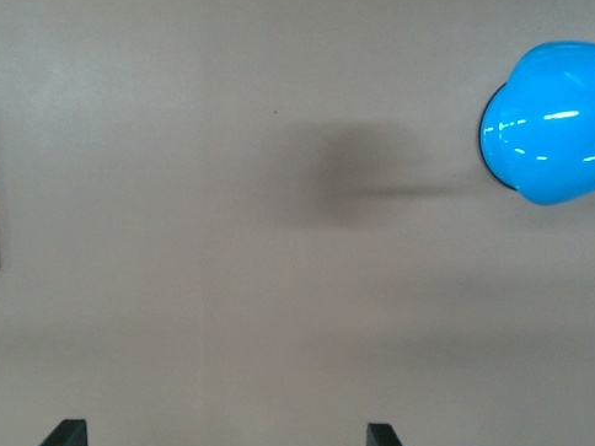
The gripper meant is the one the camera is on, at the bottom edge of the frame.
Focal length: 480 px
lateral gap from the fingertips to the blue lamp: 0.216 m right
wrist-cam vertical offset from the gripper axis to the blue lamp: 0.131 m up
measured depth of the blue lamp: 0.315 m
